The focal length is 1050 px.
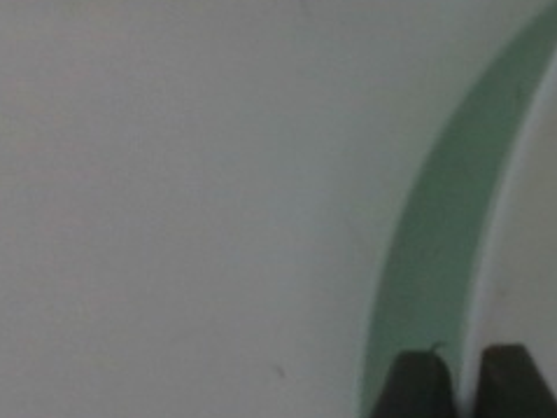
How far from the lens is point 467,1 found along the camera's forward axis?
195 mm

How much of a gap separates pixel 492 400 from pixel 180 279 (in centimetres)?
9.1

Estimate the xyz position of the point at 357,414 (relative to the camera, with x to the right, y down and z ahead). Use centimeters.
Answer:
(1.4, 3.6, 18.7)

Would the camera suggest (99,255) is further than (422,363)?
Yes

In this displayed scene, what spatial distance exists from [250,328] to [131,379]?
0.021 metres

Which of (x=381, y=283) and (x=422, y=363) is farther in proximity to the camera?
(x=381, y=283)

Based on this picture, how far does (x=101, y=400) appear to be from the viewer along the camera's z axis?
181mm

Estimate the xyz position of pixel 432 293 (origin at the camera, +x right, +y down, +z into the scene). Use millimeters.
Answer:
(28, 15, 190)

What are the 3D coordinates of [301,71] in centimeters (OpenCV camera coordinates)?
(0.4, -2.5, 18.9)

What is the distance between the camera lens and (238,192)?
18.6 cm

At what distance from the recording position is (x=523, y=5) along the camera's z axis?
197 millimetres

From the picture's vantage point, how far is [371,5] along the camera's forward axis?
192 millimetres

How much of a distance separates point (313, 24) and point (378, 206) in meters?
0.035

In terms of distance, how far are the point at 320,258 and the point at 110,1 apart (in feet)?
0.187

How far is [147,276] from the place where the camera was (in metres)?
0.183

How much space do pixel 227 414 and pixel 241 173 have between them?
0.041m

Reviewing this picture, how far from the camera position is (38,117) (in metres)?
0.182

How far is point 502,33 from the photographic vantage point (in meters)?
0.196

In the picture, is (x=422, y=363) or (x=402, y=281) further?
(x=402, y=281)

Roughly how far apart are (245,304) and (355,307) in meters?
0.019

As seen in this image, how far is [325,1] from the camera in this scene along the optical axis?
7.53 inches
